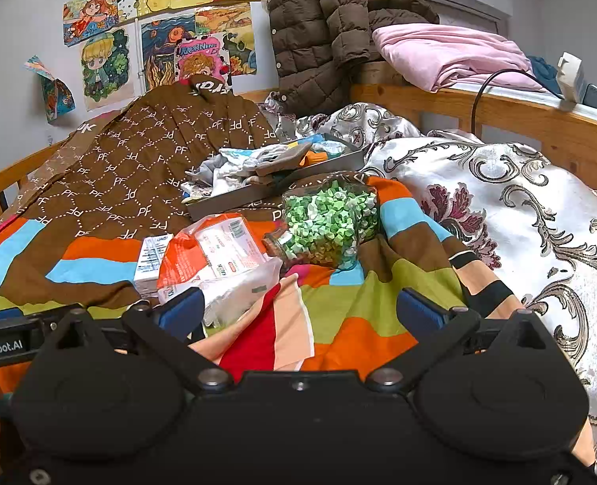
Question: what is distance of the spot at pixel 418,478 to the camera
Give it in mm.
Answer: about 32 mm

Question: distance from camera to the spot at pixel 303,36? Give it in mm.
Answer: about 964 mm

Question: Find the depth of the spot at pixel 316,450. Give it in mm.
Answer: about 40 mm

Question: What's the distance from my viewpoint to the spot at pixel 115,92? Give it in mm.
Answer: about 1213 mm

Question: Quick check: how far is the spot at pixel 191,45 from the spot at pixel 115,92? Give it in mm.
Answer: about 489 mm

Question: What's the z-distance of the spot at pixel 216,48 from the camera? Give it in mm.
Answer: about 1284 mm

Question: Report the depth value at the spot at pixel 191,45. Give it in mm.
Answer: about 1239 mm

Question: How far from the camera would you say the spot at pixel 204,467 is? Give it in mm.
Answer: about 35 mm

